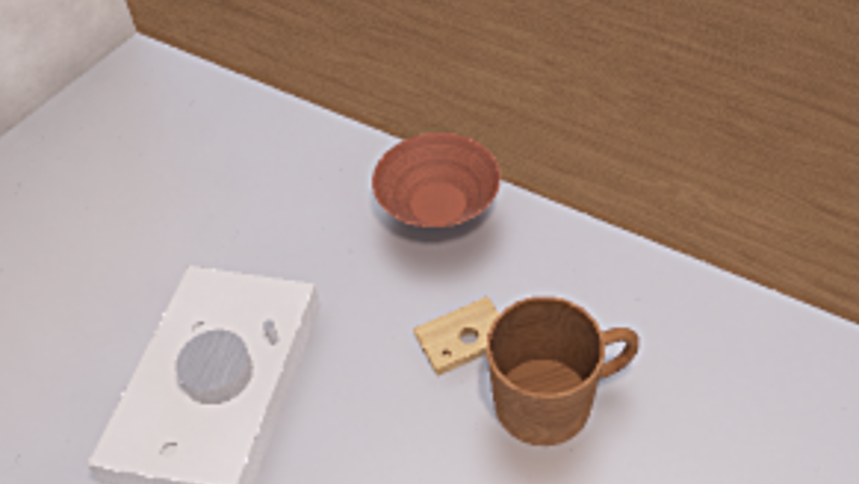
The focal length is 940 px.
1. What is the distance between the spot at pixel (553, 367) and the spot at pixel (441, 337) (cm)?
Approximately 8.8 centimeters
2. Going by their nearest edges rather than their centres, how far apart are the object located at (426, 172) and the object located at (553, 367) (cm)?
Approximately 11.5 centimeters
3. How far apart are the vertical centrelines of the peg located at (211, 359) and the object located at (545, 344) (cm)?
Approximately 23.3 centimeters
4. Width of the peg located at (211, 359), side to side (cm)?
Approximately 4.9 centimeters
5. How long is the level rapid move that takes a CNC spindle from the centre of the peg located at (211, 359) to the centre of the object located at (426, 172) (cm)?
Approximately 23.6 centimeters
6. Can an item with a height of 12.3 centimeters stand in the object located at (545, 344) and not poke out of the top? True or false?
False
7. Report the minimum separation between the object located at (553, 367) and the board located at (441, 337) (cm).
Approximately 1.9 centimeters
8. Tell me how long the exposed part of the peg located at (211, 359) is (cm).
Approximately 2.0 centimeters
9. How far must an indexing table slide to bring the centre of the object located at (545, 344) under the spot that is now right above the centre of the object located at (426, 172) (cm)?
Approximately 20.8 centimeters
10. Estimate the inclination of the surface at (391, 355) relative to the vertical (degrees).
Approximately 90 degrees
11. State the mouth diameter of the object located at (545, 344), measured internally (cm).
Approximately 7.5 centimeters
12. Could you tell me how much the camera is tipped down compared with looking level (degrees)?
Approximately 51 degrees
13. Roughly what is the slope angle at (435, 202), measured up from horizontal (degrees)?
Approximately 1 degree
